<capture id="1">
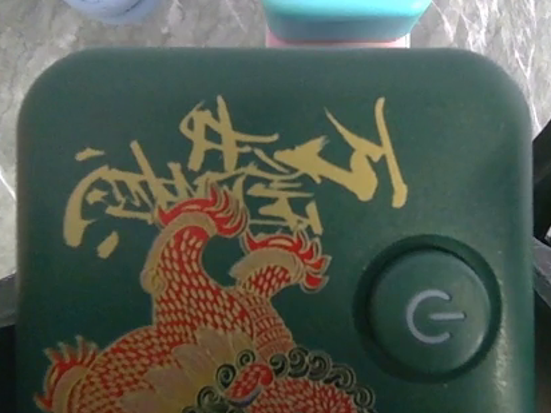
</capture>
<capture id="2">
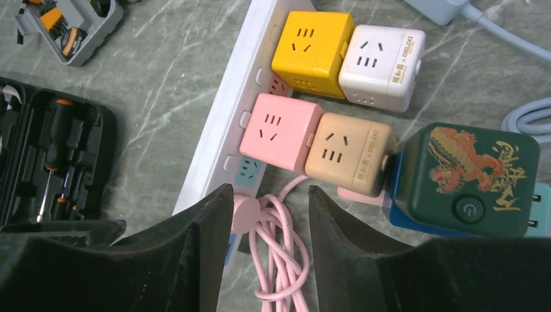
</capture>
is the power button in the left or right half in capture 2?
right
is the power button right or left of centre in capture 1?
right
